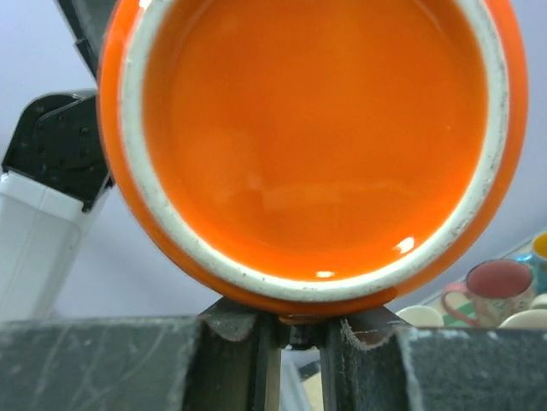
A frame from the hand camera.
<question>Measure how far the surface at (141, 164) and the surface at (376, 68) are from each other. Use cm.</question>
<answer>4.9 cm.</answer>
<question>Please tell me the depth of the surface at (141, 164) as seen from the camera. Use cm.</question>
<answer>7.1 cm.</answer>
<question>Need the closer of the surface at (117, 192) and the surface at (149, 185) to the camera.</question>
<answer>The surface at (149, 185).</answer>
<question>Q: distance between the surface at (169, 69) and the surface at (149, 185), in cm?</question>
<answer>2.3 cm.</answer>
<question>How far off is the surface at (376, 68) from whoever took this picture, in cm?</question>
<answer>7.3 cm.</answer>
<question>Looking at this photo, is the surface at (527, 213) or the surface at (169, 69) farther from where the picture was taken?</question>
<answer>The surface at (527, 213).</answer>
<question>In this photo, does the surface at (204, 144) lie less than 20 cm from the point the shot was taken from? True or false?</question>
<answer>True.</answer>
